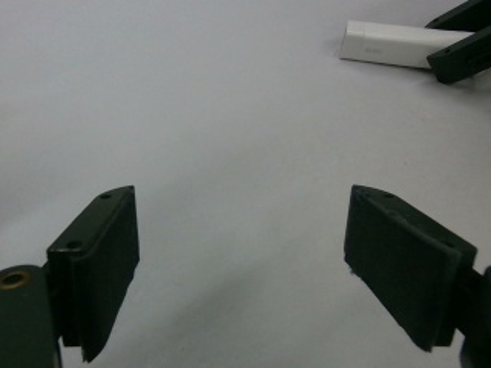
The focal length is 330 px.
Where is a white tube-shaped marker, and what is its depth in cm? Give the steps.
Position in the image: (385, 43)
Opposite edges: (403, 64), (407, 26)
Span in the image = sqrt((407 - 403)^2 + (64 - 26)^2) = 38 px
Real span: about 2.5 cm
Distance from the camera = focal length * real span / span in the image = 330 * 2.5 / 38 = 21.7 cm
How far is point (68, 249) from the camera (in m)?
0.067
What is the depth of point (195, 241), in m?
0.156
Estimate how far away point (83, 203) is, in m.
0.169
